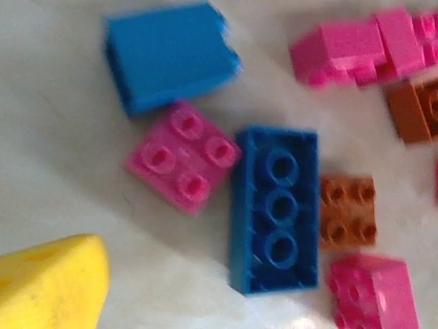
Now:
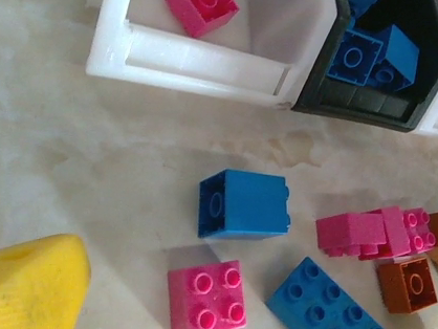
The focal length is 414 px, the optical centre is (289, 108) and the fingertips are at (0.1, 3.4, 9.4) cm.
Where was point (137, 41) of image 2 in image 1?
out of view
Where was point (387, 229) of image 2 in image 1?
[386, 42]
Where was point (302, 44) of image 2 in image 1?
out of view
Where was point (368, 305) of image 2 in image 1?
[376, 141]
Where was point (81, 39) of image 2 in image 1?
out of view
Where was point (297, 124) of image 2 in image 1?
out of view
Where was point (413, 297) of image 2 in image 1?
[435, 123]
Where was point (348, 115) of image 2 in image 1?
out of view
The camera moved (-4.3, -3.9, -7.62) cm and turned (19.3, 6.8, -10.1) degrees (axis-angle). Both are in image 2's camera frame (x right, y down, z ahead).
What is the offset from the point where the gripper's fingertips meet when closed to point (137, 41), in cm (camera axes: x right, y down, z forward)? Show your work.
Same point in image 1: out of view, so can't triangulate
Depth: about 19.7 cm
Right of the camera = (x - centre x) * depth / focal length = (137 - 289) * 19.7 / 414 = -7.2 cm
Down from the camera = (y - centre y) * depth / focal length = (41 - 108) * 19.7 / 414 = -3.2 cm
Offset = (right, down, depth) - fingertips = (-7.2, -3.2, 19.7) - (0.1, 3.4, 9.4) = (-7.3, -6.6, 10.3) cm
Between the fingers? no
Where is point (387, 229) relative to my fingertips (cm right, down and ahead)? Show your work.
Same point in image 1: (386, 42)
Lens distortion: small
Corrected for the turn = (386, 42) rotated by (-19.3, -6.8, 10.1) degrees = (333, 196)
Parallax in x = 333 - 387 = -54 px
Pixels from centre = 333 - 289 = 44 px
Depth = (focal length * move right - pixels from centre * move ahead) / parallax = (414 * (-4.3) - 44 * (-7.62)) / (-54) = (-1780.2 - (-335.28)) / (-54) = -1444.92 / (-54) = 26.8 cm
Right of the camera = (x - centre x) * depth / focal length = (387 - 289) * 26.8 / 414 = 6.3 cm
Down from the camera = (y - centre y) * depth / focal length = (229 - 108) * 26.8 / 414 = 7.8 cm
Offset = (right, down, depth) - fingertips = (6.3, 7.8, 26.8) - (0.1, 3.4, 9.4) = (6.2, 4.4, 17.4) cm
Between the fingers? no
